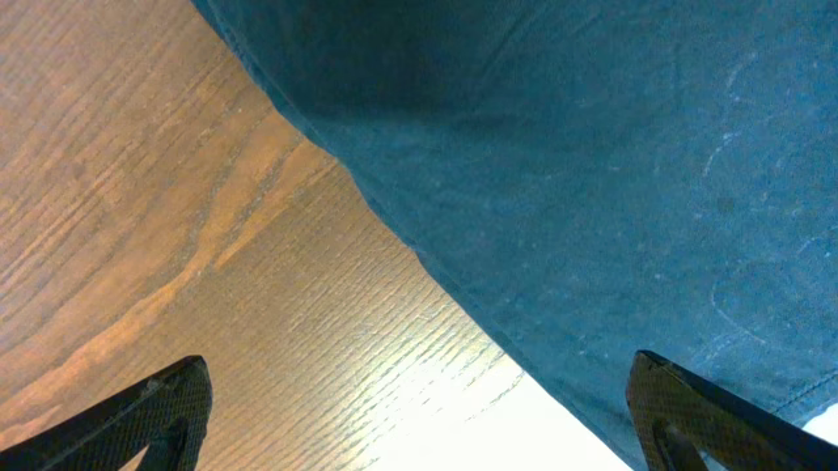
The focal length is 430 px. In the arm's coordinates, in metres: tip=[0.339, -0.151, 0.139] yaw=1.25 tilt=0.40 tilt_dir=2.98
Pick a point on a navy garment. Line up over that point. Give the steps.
Navy garment: pixel (583, 143)
Where the gripper would land: (434, 284)
Offset right in the image ≈ 0.078 m
Offset up in the image ≈ 0.077 m
Image right, in the arm's axes = (cos(yaw), sin(yaw)) = (cos(1.25), sin(1.25)) = (0.315, 0.949)
Image up, in the arm's axes = (-sin(yaw), cos(yaw)) = (-0.949, 0.315)
Move = offset right * image right + offset up * image up = 0.078 * (0.315, 0.949) + 0.077 * (-0.949, 0.315) = (-0.049, 0.098) m
Target = tip + move = (0.339, -0.151) + (-0.049, 0.098) = (0.290, -0.053) m
Distance to move = sqrt((-0.049)^2 + 0.098^2) = 0.110 m
Lined up to begin with (within 0.02 m)? 0.110 >= 0.02, so no
